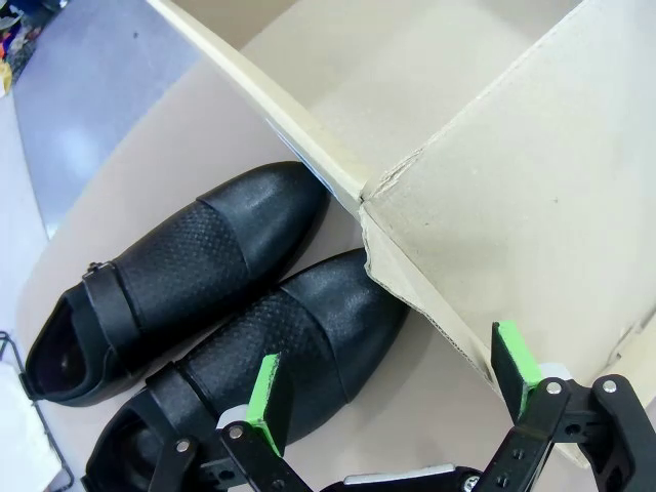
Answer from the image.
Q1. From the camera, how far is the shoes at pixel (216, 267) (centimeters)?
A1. 21.8

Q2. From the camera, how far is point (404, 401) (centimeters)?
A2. 23.1

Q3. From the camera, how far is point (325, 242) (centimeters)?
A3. 25.0

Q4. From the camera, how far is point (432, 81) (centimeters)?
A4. 24.0

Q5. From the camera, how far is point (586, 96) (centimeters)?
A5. 12.1

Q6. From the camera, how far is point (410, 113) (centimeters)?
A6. 24.3

